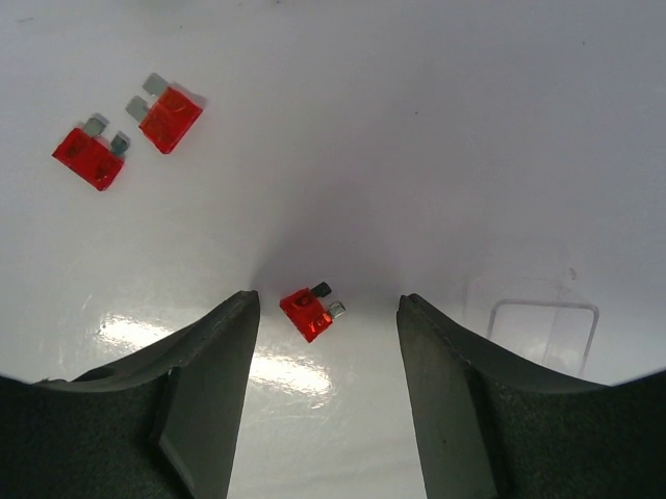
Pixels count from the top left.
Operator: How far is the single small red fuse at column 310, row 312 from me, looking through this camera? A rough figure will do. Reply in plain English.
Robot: 151 mm, roughly.
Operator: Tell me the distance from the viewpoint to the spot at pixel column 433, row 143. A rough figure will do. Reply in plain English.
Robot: Roughly 137 mm from the viewpoint.
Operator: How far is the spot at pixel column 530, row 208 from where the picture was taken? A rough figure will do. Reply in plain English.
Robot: Roughly 145 mm.
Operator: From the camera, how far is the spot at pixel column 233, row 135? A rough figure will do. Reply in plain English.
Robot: It's about 134 mm away.
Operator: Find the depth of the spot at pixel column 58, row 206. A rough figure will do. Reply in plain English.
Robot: Its depth is about 138 mm.
